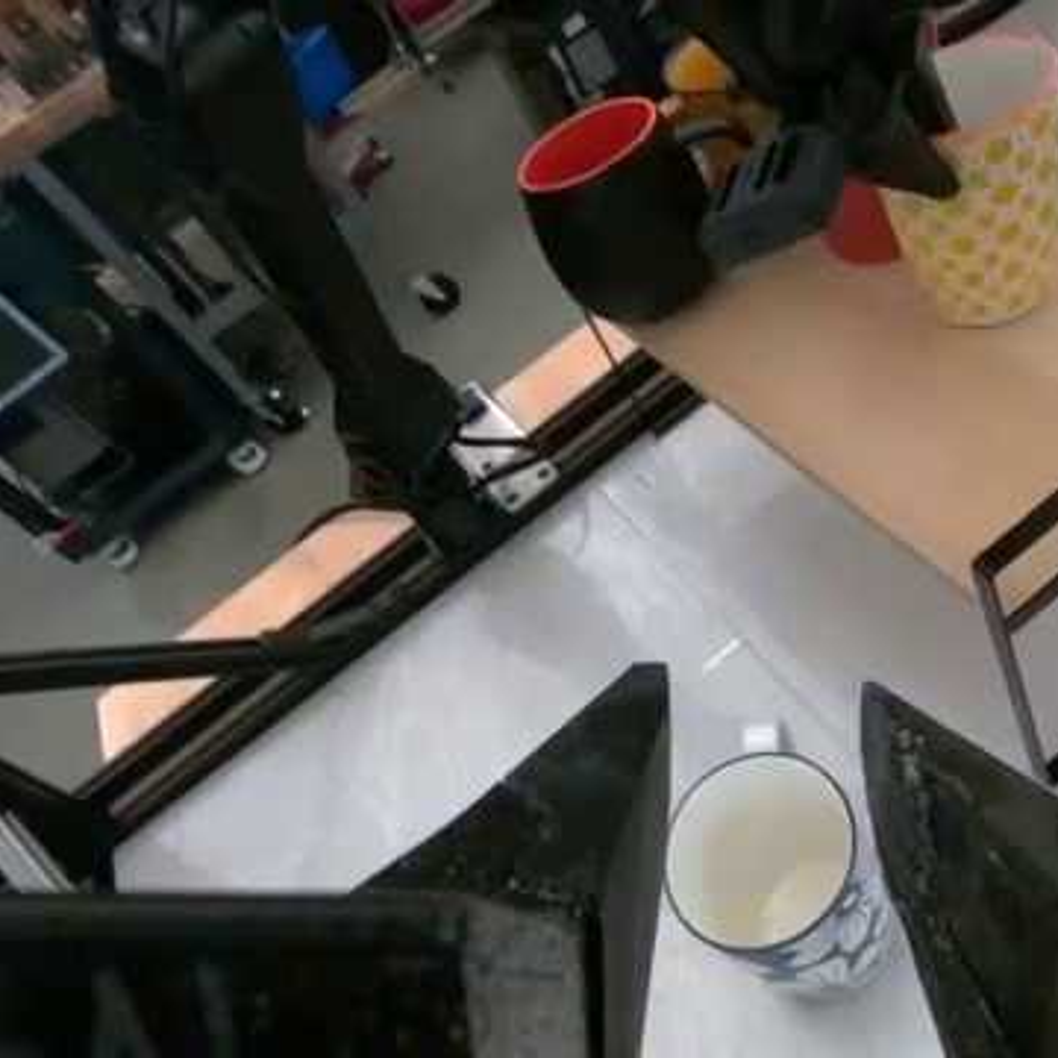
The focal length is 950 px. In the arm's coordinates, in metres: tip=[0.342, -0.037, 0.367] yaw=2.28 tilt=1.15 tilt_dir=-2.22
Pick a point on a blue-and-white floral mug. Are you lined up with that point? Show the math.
Blue-and-white floral mug: at (777, 880)
Going straight down, the gripper lands: below the picture
Gap right in the picture ≈ -0.088 m
Gap up in the picture ≈ 0.095 m
Picture right, in the arm's axes = (cos(yaw), sin(yaw)) = (cos(2.28), sin(2.28)) = (-0.651, 0.759)
Picture up, in the arm's axes = (-sin(yaw), cos(yaw)) = (-0.759, -0.651)
Move = gap right × picture right + gap up × picture up = -0.088 × (-0.651, 0.759) + 0.095 × (-0.759, -0.651) = (-0.015, -0.129) m
Target = tip + move = (0.342, -0.037) + (-0.015, -0.129) = (0.327, -0.166) m
Distance to move = √((-0.015)² + (-0.129)²) = 0.130 m
Lined up (within 0.02 m)? 0.130 ≥ 0.02, so no
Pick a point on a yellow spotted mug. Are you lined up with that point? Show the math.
Yellow spotted mug: at (985, 239)
Going straight down, the gripper lands: below the picture
Gap right in the picture ≈ 0.065 m
Gap up in the picture ≈ 0.325 m
Picture right, in the arm's axes = (cos(yaw), sin(yaw)) = (cos(2.28), sin(2.28)) = (-0.651, 0.759)
Picture up, in the arm's axes = (-sin(yaw), cos(yaw)) = (-0.759, -0.651)
Move = gap right × picture right + gap up × picture up = 0.065 × (-0.651, 0.759) + 0.325 × (-0.759, -0.651) = (-0.289, -0.162) m
Target = tip + move = (0.342, -0.037) + (-0.289, -0.162) = (0.053, -0.199) m
Distance to move = √((-0.289)² + (-0.162)²) = 0.331 m
Lined up (within 0.02 m)? 0.331 ≥ 0.02, so no
